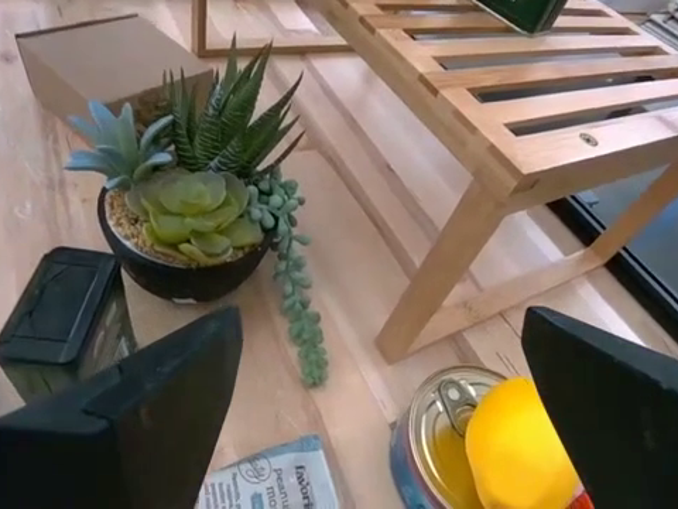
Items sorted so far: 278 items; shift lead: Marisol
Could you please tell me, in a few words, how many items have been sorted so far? 278 items
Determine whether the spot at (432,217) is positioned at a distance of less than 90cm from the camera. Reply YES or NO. YES.
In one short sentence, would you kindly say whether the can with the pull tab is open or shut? The can with the pull tab is shut.
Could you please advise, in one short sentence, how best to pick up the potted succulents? Hold the bowl by its sides and keep it level, taking care not to catch the trailing stem.
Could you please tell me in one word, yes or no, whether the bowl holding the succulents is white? No
